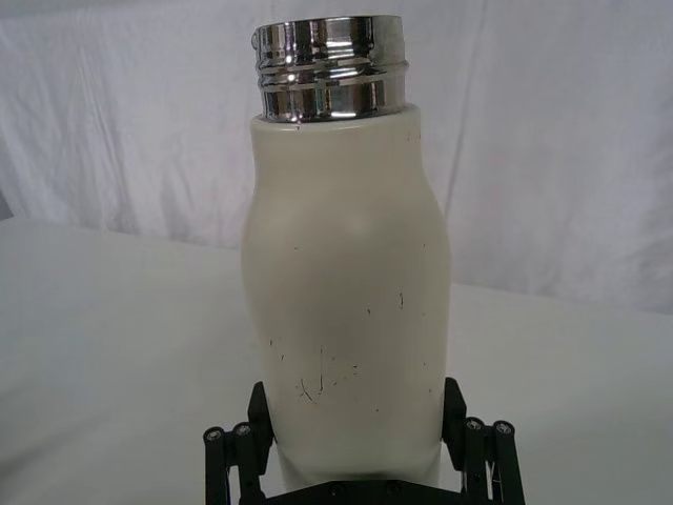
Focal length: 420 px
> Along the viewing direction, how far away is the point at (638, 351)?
33.6cm
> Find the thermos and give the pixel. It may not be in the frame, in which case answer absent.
(343, 316)
